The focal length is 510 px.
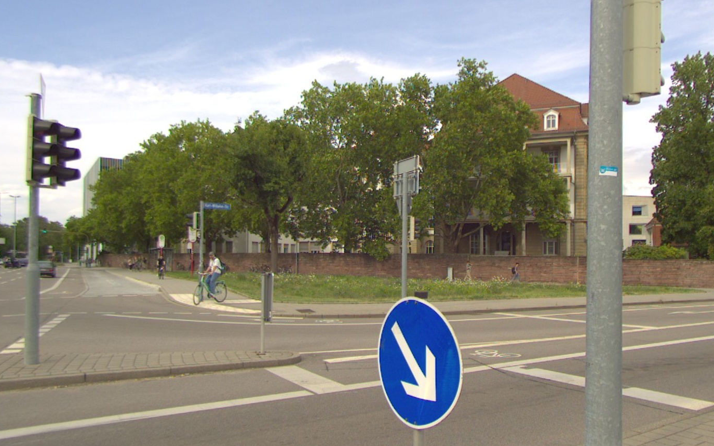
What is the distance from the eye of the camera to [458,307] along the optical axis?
17.8m

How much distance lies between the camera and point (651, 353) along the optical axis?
8.26 meters

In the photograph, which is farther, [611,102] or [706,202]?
[706,202]

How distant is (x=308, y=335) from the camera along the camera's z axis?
10.6m

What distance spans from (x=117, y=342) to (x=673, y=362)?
30.2 ft

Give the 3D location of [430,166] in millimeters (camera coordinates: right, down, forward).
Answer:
(6232, -4519, 43031)

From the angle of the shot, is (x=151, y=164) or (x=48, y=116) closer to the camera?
(x=48, y=116)

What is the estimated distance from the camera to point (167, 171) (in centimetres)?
6059

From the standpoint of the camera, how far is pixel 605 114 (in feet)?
9.47

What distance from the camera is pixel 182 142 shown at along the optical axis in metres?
61.6

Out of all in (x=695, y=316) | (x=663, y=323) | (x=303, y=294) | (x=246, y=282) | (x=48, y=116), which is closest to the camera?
(x=48, y=116)

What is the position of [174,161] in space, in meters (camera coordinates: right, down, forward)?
(-22.36, -7.24, 64.45)

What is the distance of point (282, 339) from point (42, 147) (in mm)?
5147

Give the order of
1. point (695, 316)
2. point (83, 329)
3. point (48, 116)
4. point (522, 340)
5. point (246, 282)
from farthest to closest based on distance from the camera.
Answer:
1. point (246, 282)
2. point (695, 316)
3. point (83, 329)
4. point (522, 340)
5. point (48, 116)

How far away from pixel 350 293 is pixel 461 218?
29766 mm

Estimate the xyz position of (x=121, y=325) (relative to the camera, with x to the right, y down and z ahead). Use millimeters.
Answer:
(-5199, 2188, 11423)

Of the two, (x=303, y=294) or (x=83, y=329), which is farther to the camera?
(x=303, y=294)

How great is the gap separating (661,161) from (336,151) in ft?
122

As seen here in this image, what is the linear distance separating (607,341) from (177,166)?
63.5 meters

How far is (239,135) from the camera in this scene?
33019mm

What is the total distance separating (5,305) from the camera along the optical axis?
15000 millimetres

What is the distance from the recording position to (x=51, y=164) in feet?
22.7

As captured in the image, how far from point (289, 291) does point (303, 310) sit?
4.96m
